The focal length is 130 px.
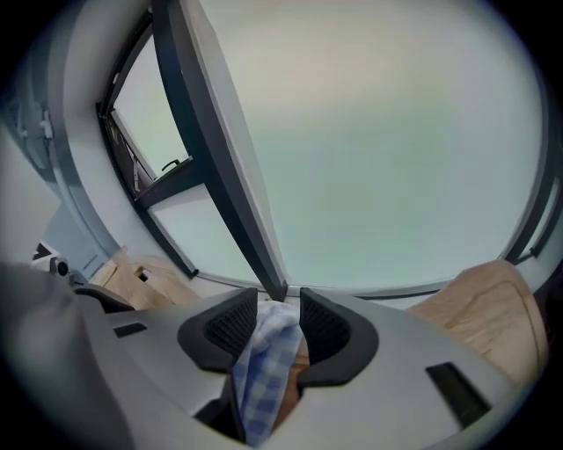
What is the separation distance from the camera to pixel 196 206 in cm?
58.0

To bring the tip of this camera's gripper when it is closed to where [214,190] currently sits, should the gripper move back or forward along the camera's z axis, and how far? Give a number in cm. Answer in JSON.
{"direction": "forward", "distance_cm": 27.7}

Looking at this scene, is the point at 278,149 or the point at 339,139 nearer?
the point at 339,139

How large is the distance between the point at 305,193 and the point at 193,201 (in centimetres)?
51.6

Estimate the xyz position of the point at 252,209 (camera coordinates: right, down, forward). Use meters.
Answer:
(-0.098, -0.048, 0.486)

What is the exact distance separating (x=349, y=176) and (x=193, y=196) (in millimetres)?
625

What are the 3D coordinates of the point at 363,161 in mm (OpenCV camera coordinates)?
(241, -173, 319)

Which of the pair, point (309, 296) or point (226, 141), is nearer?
point (309, 296)

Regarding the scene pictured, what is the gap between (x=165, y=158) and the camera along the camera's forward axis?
631 mm

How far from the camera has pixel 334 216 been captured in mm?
447

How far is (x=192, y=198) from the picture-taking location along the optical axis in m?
0.552

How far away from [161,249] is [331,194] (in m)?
1.269

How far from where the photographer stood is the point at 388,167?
30.2 cm

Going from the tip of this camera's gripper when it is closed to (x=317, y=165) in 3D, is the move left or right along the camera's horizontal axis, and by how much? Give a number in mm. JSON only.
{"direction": "right", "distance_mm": 121}

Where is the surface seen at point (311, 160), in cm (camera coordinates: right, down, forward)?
(9.8, -18.3, 36.4)

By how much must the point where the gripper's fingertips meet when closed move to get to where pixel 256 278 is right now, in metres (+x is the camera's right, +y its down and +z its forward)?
(-0.136, 0.310, 0.715)

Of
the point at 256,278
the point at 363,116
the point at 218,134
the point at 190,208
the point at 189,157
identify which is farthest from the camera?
the point at 256,278

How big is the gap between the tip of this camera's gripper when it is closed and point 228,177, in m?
0.359

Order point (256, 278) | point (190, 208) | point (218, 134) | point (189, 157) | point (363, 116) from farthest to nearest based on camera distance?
point (256, 278) → point (190, 208) → point (189, 157) → point (218, 134) → point (363, 116)

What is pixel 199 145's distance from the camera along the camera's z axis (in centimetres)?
30.7

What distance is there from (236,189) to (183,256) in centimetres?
103.3

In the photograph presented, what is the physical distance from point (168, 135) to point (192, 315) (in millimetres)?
879

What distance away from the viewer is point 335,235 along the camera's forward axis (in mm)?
492

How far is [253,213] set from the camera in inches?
19.50

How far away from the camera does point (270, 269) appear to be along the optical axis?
601 mm

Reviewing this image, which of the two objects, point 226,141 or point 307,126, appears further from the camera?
point 226,141

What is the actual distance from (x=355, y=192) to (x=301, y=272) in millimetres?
489
